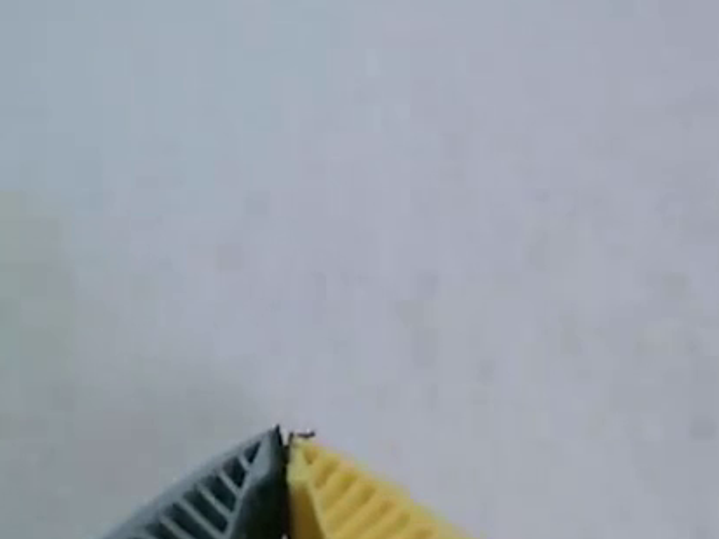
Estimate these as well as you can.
### From the camera, how far is the spot at pixel 384,218?
23.7 centimetres

### What's the distance from my viewpoint to the spot at pixel 536,334?
21.7 centimetres

### Estimate, in the real 3D scene, the distance from the spot at pixel 236,206 to the spot at pixel 304,65.
6.4 centimetres

